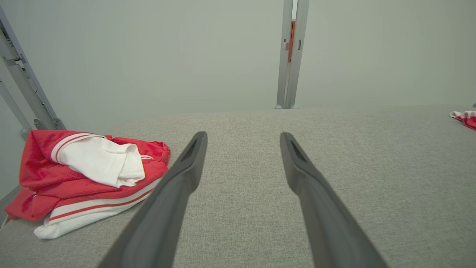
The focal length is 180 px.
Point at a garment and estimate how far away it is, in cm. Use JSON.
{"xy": [61, 196], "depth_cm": 21.2}
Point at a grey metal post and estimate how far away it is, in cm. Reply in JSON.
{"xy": [301, 19], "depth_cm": 61.4}
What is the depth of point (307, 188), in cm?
7.1
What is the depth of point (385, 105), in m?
0.780
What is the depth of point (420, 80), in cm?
72.7
